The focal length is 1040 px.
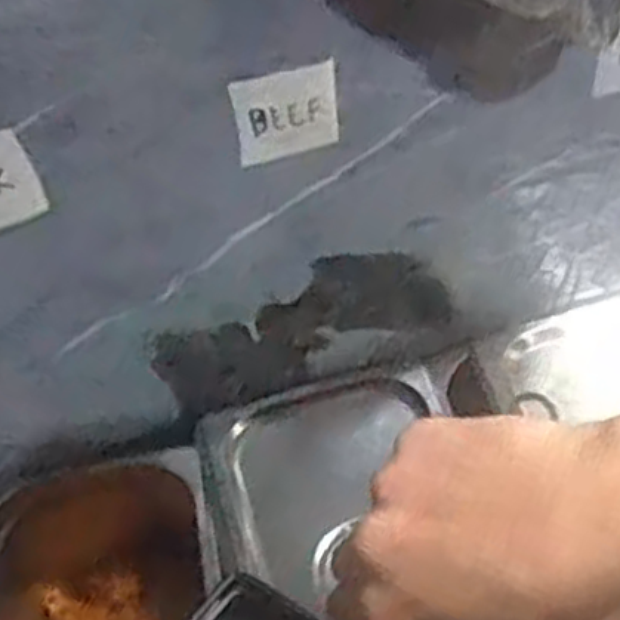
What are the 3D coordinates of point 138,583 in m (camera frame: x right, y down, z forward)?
(-0.134, 0.213, 0.798)

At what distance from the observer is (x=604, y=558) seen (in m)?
0.324

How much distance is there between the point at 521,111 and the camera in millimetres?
653

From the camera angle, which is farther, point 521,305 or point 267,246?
point 521,305

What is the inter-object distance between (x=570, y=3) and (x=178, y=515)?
0.478 m

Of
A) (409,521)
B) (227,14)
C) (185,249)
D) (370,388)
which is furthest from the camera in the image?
(370,388)

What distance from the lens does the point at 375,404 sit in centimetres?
75.7

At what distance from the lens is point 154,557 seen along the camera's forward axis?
2.653ft

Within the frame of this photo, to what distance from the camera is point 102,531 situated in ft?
2.581

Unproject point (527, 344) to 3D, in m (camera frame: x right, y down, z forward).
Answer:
(0.163, 0.025, 0.768)

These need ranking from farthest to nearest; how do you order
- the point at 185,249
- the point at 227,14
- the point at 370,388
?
1. the point at 370,388
2. the point at 185,249
3. the point at 227,14

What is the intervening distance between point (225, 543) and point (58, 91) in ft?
1.044

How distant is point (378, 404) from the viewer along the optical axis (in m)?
0.757

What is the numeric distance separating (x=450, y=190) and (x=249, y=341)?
171 mm

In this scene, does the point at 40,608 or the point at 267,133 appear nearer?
the point at 267,133

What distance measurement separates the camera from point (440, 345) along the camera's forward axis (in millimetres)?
781

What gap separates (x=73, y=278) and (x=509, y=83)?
0.289m

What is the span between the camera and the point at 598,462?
13.10 inches

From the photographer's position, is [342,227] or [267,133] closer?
[267,133]

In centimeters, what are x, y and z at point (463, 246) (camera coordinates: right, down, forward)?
(10.8, -4.4, 72.5)

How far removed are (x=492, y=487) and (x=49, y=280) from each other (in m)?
0.386

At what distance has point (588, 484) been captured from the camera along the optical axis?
330 millimetres

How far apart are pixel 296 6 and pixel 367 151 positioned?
10.9 centimetres
